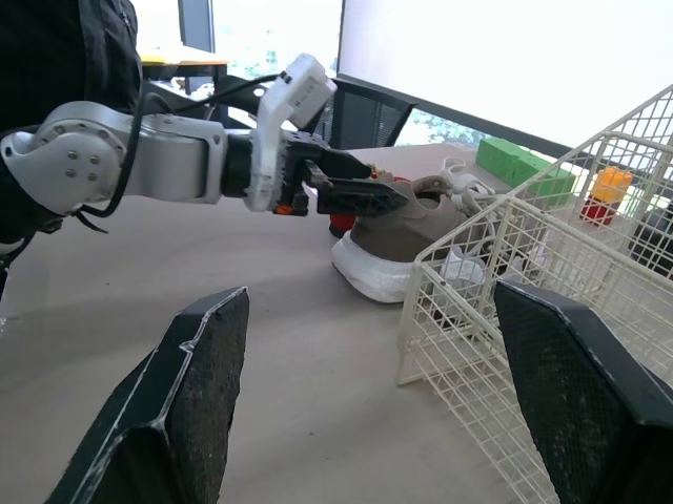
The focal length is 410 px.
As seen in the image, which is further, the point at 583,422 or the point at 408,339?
the point at 408,339

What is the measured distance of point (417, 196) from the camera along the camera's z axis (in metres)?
0.361

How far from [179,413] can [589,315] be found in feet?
0.238

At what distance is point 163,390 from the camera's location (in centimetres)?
6.2

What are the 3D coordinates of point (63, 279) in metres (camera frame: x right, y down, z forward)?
(-0.241, 0.023, 0.362)

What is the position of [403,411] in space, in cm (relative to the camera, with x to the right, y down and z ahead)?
(4.6, 10.6, 27.6)

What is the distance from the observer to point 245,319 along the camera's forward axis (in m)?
0.102

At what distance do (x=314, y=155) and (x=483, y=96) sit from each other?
84.1cm

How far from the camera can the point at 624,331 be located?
35.6 centimetres

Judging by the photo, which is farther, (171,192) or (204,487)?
(171,192)

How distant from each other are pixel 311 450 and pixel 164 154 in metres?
0.214

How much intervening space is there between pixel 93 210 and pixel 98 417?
0.270 meters

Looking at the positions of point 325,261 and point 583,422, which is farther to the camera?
point 325,261

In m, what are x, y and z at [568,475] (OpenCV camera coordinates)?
(0.040, 0.038, 0.070)

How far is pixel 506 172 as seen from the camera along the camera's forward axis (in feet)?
2.290

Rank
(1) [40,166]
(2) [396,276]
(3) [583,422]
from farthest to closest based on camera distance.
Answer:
(2) [396,276]
(1) [40,166]
(3) [583,422]

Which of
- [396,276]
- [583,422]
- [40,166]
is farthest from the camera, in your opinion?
[396,276]

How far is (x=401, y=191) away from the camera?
1.116 feet

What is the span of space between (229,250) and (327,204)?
0.158 meters

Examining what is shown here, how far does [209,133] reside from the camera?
0.286 m

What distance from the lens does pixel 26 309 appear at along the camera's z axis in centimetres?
32.9

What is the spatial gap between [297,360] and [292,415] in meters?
0.048

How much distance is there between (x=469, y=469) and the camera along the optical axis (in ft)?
0.801
